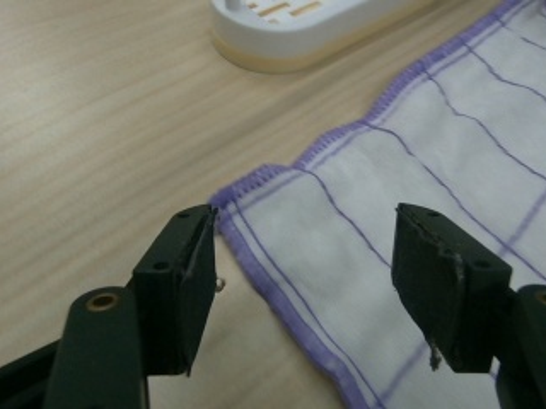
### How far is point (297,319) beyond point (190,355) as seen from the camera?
5.4 centimetres

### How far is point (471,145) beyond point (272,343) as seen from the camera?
4.9 centimetres

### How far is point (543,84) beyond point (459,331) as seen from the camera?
12.8 centimetres

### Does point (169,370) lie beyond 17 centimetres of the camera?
Nope

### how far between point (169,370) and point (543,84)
23.0 centimetres

